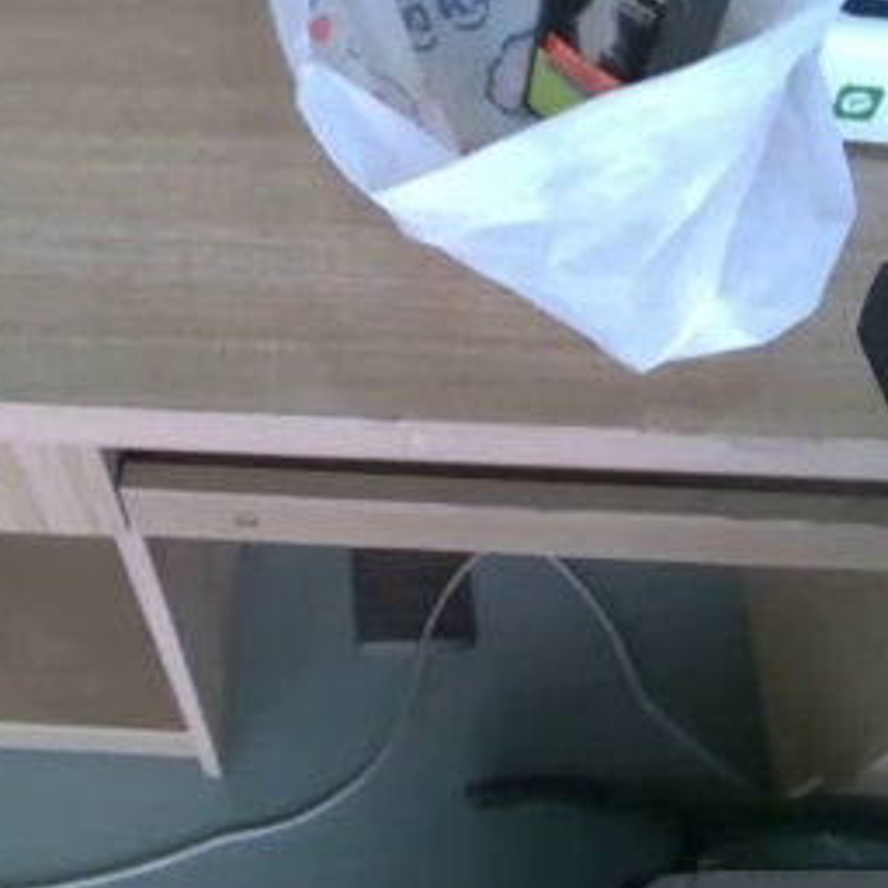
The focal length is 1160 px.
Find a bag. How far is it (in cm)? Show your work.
Position in the image: (650, 213)
Edges: (282, 43), (816, 43)
Apparent size = 816 − 282 = 534 px
Actual size ≈ 16.6 cm
Depth = focal length × actual size / apparent size = 1160 × 16.6 / 534 = 36.1 cm
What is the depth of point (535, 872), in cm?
94.8
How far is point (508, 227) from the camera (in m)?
0.344
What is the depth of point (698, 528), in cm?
48.1
